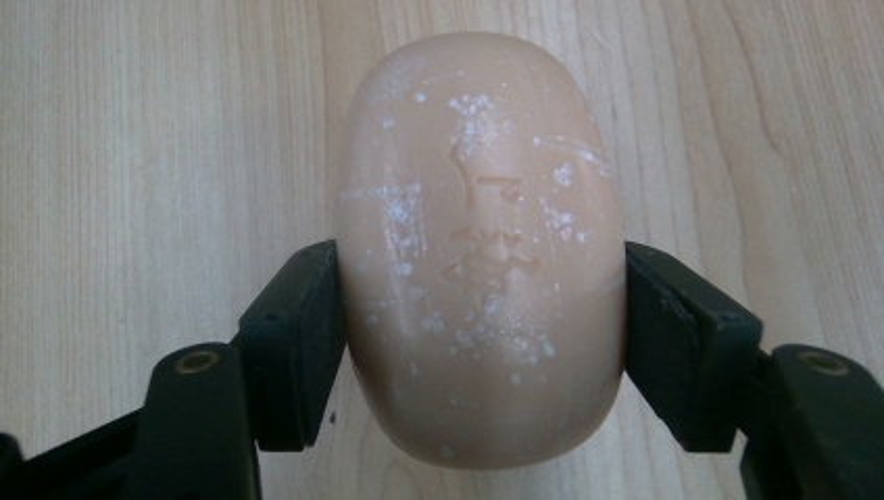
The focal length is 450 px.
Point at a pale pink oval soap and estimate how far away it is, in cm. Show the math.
Position in the image: (482, 267)
Edge pixels: (457, 33), (505, 464)
Apparent size = sqrt((505 - 457)**2 + (464 - 33)**2) = 434 px
Physical size ~ 7.6 cm
Distance = focal length * physical size / apparent size = 450 * 7.6 / 434 = 7.9 cm
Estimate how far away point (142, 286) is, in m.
0.139
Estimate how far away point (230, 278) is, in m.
0.138
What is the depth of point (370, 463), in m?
0.129
